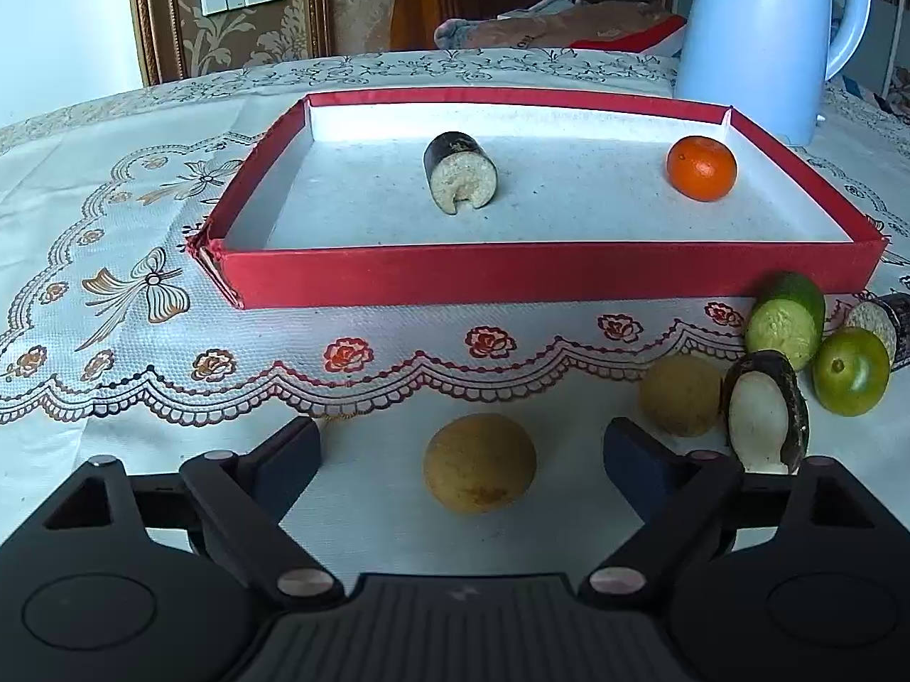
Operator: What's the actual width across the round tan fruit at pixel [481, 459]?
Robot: 31 mm
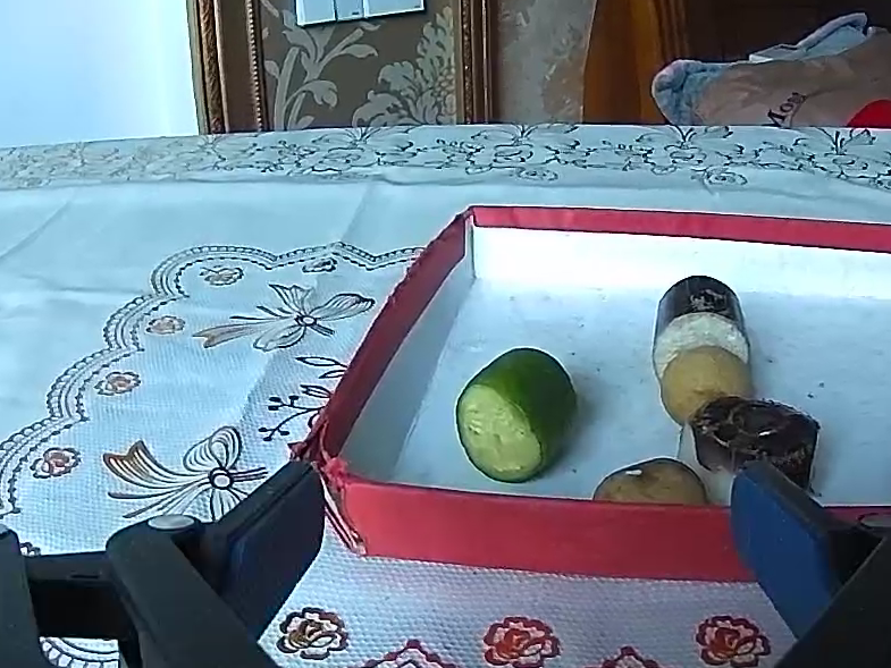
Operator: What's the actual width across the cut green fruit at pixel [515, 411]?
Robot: 40 mm
